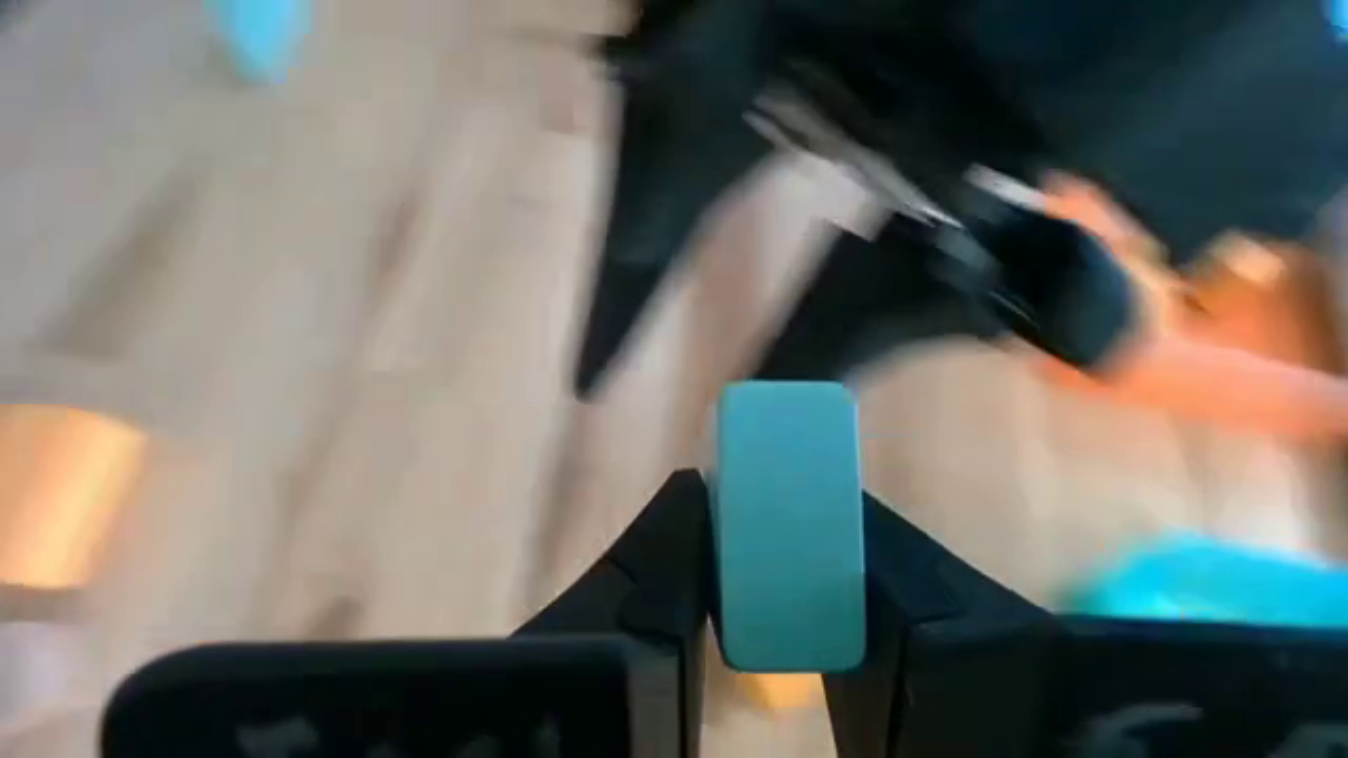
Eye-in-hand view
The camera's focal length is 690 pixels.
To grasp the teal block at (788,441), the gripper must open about 1.6 centimeters.
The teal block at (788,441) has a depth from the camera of 7.7 centimeters.
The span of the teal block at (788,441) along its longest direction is 3.1 centimeters.
